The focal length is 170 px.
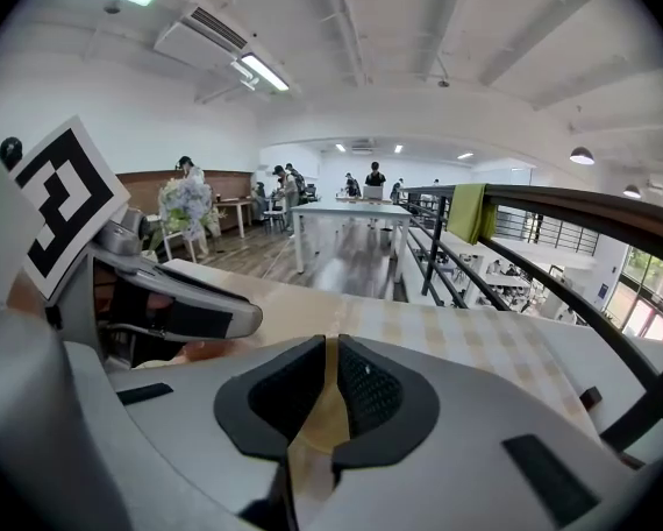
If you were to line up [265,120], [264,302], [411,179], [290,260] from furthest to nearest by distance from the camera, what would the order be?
[411,179]
[265,120]
[290,260]
[264,302]

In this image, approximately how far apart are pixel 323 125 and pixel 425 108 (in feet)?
6.908

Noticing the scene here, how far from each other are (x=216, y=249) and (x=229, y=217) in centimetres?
109.1

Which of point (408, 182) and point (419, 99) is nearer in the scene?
point (419, 99)

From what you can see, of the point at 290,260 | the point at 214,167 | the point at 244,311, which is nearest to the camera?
the point at 244,311

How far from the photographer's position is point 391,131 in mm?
2826

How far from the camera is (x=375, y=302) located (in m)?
0.332

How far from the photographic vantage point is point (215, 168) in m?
2.618

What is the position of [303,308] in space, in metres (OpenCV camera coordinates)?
(-0.052, 0.078, 0.313)

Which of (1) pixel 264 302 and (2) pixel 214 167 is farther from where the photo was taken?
(2) pixel 214 167

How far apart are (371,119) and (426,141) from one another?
4.144 ft

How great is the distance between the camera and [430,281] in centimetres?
128.7

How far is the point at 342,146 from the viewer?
4361mm

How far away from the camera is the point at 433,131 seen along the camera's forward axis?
102.61 inches

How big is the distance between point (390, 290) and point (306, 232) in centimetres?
231.6

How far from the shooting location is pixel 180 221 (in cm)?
25.2

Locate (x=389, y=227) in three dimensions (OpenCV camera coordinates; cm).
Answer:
(114.8, -74.3, 332.4)

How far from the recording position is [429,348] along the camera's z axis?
0.225 metres

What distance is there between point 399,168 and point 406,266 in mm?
3794

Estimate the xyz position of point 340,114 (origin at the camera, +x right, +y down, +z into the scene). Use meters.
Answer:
(0.184, -3.077, 2.849)

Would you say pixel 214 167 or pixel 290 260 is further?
pixel 214 167

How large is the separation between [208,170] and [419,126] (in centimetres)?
411.8

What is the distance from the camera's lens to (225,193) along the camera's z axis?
3.032 m
